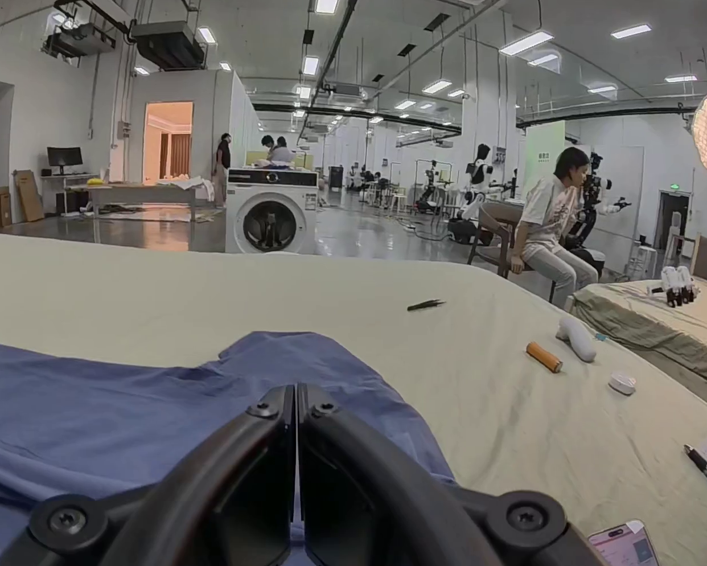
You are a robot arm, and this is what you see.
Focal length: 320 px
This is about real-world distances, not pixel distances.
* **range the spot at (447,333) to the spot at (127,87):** 7.71 m
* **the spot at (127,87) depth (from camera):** 4.82 m
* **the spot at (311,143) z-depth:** 7.29 m
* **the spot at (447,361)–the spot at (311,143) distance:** 7.73 m
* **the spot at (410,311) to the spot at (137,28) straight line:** 6.63 m
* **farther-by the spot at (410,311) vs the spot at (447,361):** 0.17 m
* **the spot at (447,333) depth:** 0.57 m
